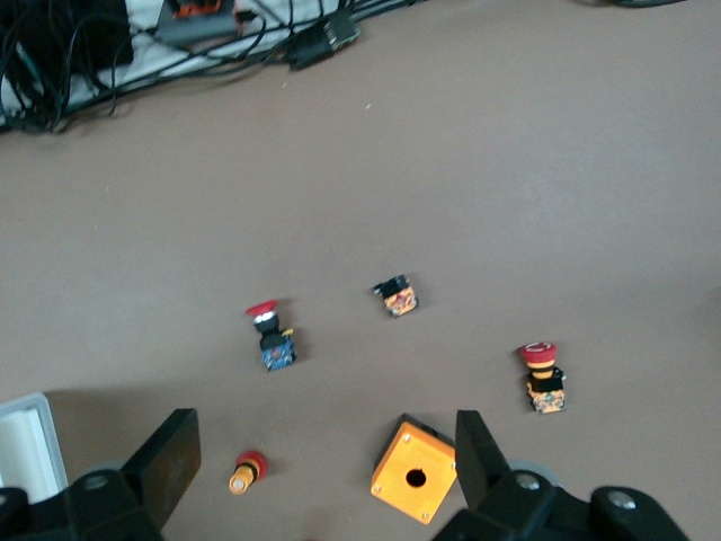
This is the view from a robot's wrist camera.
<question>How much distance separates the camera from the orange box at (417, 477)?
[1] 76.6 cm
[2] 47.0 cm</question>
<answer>2</answer>
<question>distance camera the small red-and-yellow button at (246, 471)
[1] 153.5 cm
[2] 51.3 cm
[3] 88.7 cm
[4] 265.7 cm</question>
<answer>2</answer>
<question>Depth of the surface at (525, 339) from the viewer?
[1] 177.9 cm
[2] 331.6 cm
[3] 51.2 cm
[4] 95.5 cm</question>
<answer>3</answer>
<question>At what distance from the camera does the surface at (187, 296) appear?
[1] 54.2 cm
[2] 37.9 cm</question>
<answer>1</answer>
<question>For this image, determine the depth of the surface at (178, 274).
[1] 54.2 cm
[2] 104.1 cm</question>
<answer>1</answer>
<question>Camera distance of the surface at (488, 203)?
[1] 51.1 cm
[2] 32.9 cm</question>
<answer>1</answer>
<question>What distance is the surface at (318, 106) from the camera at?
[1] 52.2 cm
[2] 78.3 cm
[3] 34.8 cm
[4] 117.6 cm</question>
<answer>1</answer>
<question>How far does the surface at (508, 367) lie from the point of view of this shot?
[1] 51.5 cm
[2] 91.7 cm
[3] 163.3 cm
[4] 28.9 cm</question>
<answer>1</answer>
